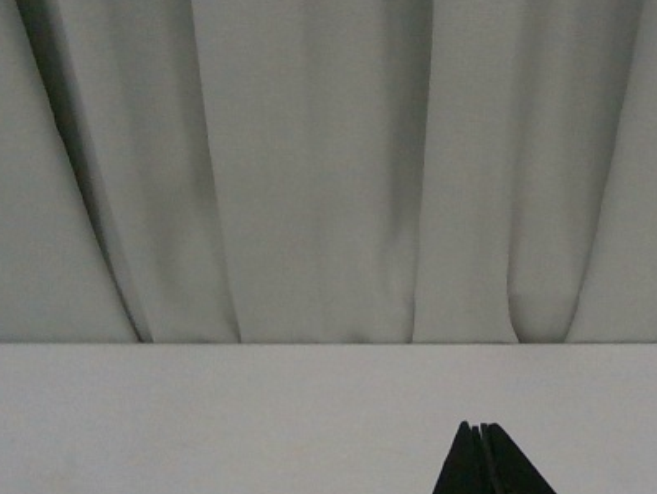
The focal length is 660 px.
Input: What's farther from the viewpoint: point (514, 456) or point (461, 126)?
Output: Point (461, 126) is further.
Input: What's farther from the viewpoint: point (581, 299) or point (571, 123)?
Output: Point (581, 299) is further.
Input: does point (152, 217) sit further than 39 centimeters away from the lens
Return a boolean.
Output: true
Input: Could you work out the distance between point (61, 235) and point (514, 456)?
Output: Roughly 49.9 centimeters in a straight line.
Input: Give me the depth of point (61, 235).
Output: 52.6 centimeters, roughly.
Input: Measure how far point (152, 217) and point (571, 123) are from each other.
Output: Roughly 31.1 centimeters.
